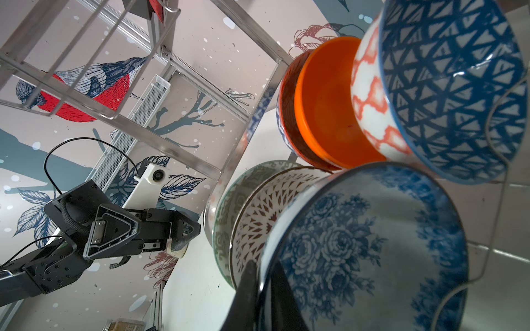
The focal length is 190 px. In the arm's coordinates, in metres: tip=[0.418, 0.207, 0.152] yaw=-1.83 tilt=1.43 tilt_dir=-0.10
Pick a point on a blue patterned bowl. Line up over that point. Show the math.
Blue patterned bowl: pixel (451, 63)
Going straight down, the gripper lands at: (307, 288)
Error right in the image ≈ 0.144 m
Error up in the image ≈ 0.108 m
Image right, in the arm's axes = (cos(yaw), sin(yaw)) = (cos(-1.83), sin(-1.83)) = (-0.256, -0.967)
Image up, in the arm's axes = (-sin(yaw), cos(yaw)) = (0.967, -0.256)
Move = error right · image right + error up · image up = 0.144 · (-0.256, -0.967) + 0.108 · (0.967, -0.256) = (0.068, -0.167) m
New position = tip + move = (0.418, 0.207) + (0.068, -0.167) = (0.486, 0.040) m
Distance to move = √(0.068² + (-0.167)²) = 0.180 m
Lined up already (within 0.02 m)? 0.180 ≥ 0.02, so no
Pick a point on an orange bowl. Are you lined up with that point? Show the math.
Orange bowl: pixel (326, 62)
Going straight down, the gripper lands at: (307, 288)
Error right in the image ≈ 0.084 m
Error up in the image ≈ 0.142 m
Image right, in the arm's axes = (cos(yaw), sin(yaw)) = (cos(-1.83), sin(-1.83)) = (-0.256, -0.967)
Image up, in the arm's axes = (-sin(yaw), cos(yaw)) = (0.967, -0.256)
Move = error right · image right + error up · image up = 0.084 · (-0.256, -0.967) + 0.142 · (0.967, -0.256) = (0.116, -0.118) m
New position = tip + move = (0.418, 0.207) + (0.116, -0.118) = (0.534, 0.089) m
Distance to move = √(0.116² + (-0.118)²) = 0.165 m
Lined up (within 0.02 m)? 0.165 ≥ 0.02, so no
